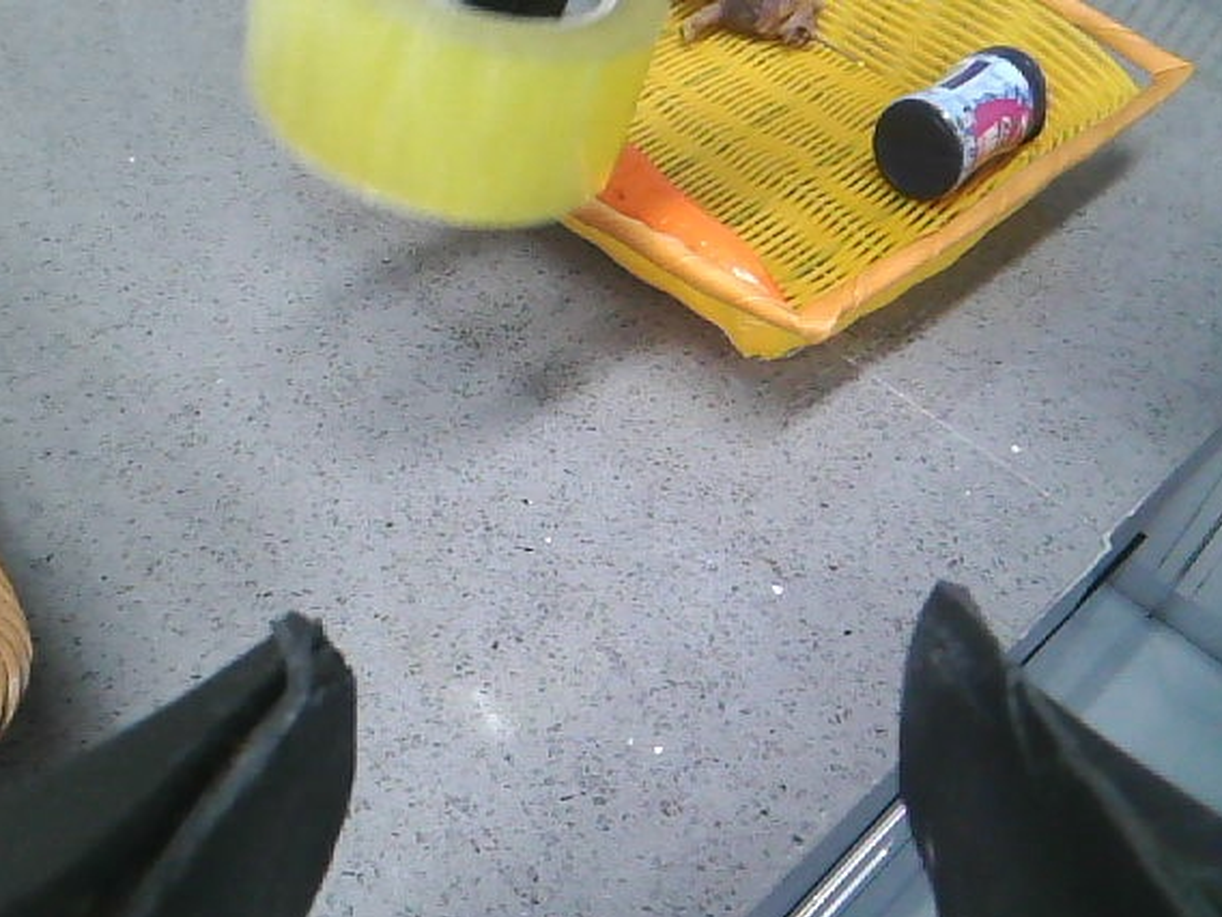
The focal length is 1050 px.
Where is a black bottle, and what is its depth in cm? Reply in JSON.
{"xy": [958, 123], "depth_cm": 46.1}
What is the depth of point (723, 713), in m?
0.33
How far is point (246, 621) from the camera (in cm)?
34.0
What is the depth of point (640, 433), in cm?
40.2
